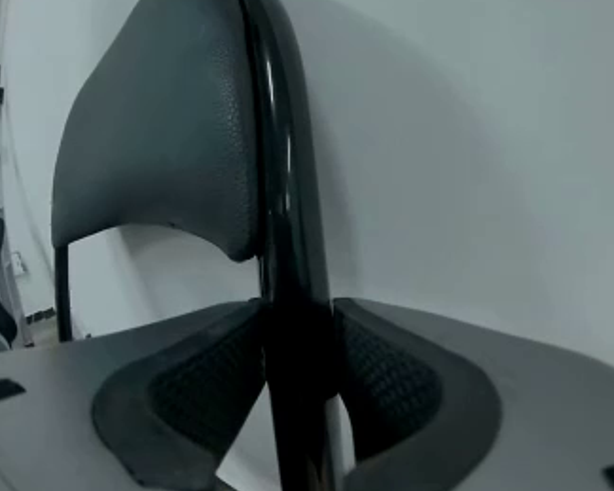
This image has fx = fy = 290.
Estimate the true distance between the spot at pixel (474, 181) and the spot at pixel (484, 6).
~0.086 m
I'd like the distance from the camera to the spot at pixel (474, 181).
Its depth is about 0.133 m.
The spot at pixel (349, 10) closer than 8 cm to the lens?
no
